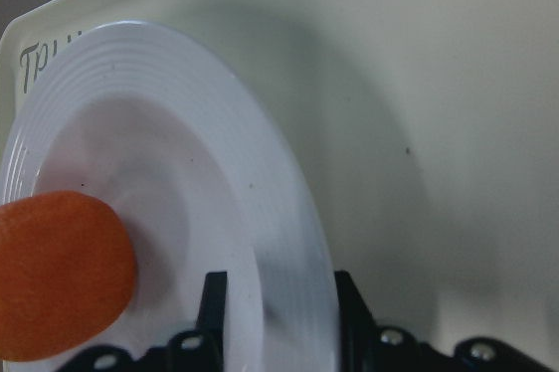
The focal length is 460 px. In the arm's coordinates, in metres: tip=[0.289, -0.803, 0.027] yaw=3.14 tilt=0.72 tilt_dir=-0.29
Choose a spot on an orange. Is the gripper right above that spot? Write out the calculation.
Orange: at (49, 263)
Where the gripper would land: (277, 302)
Offset right in the picture ≈ -0.078 m
Offset up in the picture ≈ 0.012 m
Picture right, in the arm's axes = (cos(yaw), sin(yaw)) = (cos(3.14), sin(3.14)) = (-1.000, 0.002)
Picture up, in the arm's axes = (-sin(yaw), cos(yaw)) = (-0.002, -1.000)
Move = offset right · picture right + offset up · picture up = -0.078 · (-1.000, 0.002) + 0.012 · (-0.002, -1.000) = (0.078, -0.012) m
New position = tip + move = (0.289, -0.803) + (0.078, -0.012) = (0.367, -0.815) m
Length of the move = √(0.078² + (-0.012)²) = 0.079 m
Lined up (within 0.02 m)? 0.079 ≥ 0.02, so no
